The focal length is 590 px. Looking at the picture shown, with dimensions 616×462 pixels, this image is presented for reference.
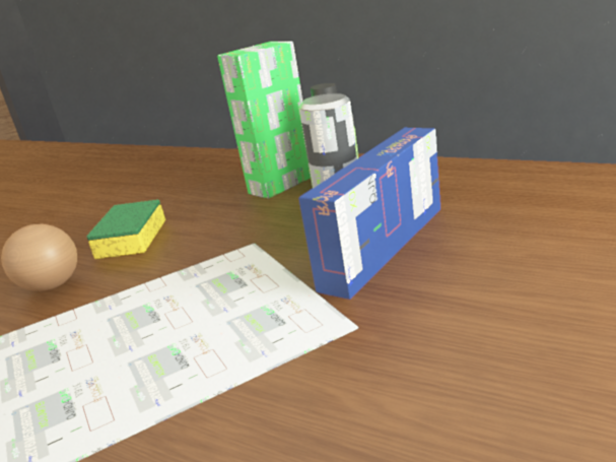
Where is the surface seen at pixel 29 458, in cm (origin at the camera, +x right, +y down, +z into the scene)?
(-18.0, 14.8, 39.6)

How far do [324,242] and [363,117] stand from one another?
24.33 inches

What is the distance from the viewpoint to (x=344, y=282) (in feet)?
1.634

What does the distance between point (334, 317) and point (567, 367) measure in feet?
0.606

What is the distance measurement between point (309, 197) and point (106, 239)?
283 millimetres

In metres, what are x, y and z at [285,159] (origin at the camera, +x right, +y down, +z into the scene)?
(-0.028, -0.091, 0.761)

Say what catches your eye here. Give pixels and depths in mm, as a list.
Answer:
- box (266,116): 726 mm
- sponge (126,229): 655 mm
- ball (39,257): 580 mm

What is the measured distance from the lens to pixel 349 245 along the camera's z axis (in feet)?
1.613

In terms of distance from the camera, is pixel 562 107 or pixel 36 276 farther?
pixel 562 107

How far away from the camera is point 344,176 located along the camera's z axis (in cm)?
51.4

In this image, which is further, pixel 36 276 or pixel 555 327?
pixel 36 276

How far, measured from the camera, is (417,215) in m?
0.593

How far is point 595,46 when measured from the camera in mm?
813

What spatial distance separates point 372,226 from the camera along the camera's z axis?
1.707 ft

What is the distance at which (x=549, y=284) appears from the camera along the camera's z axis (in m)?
0.472

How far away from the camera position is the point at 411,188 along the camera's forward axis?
574mm

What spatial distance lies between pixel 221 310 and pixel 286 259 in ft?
0.317
